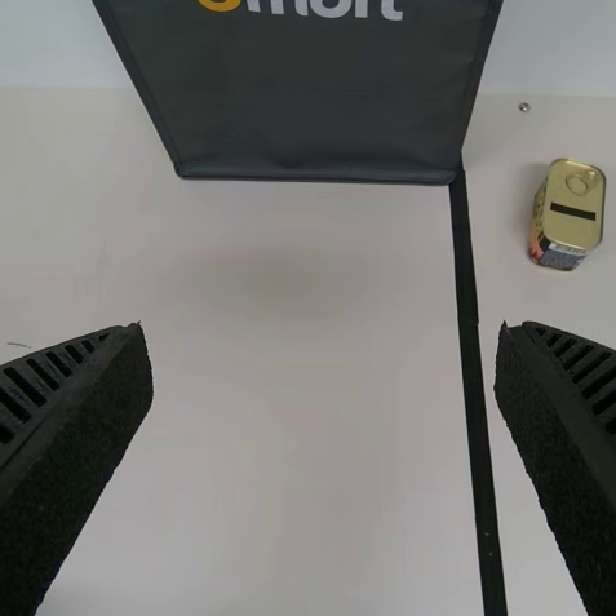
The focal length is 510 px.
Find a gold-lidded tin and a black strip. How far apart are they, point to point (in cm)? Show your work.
Gold-lidded tin: pixel (567, 221), depth: about 46.5 cm
Black strip: pixel (492, 583), depth: about 38.4 cm
Gap in the image plane: about 30.3 cm
Depth gap = 46.5 - 38.4 = 8.1 cm
Distance = sqrt(gap in the image plane^2 + depth gap^2) = sqrt(30.3^2 + 8.1^2) = 31.4 cm
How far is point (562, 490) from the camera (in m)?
0.08
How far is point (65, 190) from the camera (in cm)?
52.7
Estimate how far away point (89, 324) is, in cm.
46.6
